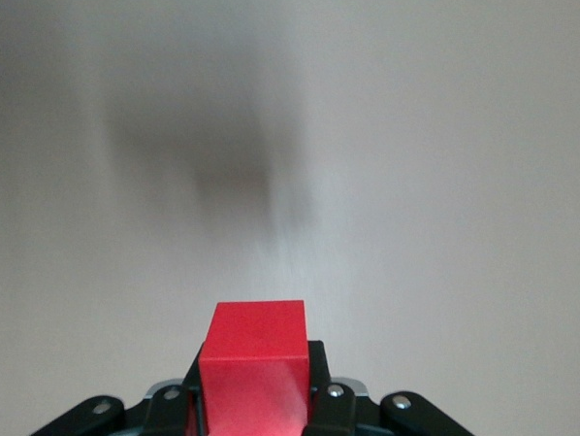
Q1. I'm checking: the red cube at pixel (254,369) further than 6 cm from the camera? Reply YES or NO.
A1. YES

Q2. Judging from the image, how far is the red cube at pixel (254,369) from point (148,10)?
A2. roughly 25.2 cm

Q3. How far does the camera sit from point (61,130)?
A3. roughly 26.3 cm

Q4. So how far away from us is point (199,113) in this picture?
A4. roughly 26.8 cm

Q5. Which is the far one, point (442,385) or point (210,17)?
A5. point (442,385)

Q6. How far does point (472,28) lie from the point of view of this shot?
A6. roughly 27.4 cm

